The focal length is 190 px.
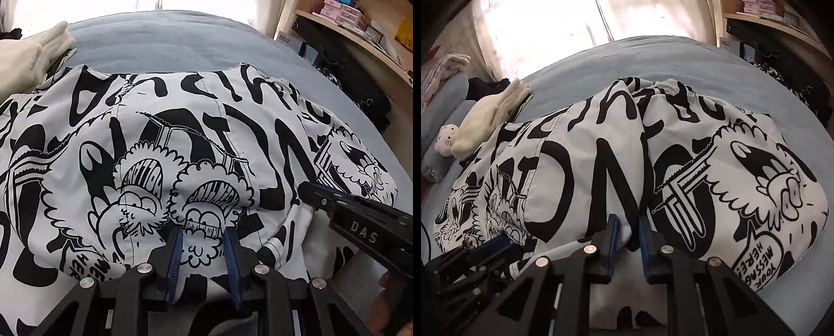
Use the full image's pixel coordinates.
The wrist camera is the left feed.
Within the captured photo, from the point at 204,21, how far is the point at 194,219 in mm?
991

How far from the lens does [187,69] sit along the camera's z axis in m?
0.34

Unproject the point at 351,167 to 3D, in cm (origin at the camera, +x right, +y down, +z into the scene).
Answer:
(19.9, -0.6, 20.8)

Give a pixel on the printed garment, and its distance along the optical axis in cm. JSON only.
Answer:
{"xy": [145, 148], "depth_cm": 12.8}

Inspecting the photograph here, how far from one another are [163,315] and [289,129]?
0.610ft

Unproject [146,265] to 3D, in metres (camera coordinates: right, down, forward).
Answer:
(-0.027, 0.044, 0.076)

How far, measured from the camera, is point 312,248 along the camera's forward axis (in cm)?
13.4

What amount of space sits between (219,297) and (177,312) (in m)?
0.02

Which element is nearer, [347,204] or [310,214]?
[347,204]

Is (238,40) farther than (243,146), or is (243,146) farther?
(238,40)

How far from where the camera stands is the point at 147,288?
65 mm

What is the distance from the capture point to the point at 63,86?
0.14 m

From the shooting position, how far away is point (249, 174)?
0.445 feet

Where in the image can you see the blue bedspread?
[170, 42]

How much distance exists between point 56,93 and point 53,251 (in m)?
0.15

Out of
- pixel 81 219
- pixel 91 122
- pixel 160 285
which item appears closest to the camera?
pixel 160 285

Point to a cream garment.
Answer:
(11, 70)

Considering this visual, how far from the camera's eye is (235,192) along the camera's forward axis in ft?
0.42

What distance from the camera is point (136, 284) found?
63mm

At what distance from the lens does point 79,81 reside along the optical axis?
15.9cm
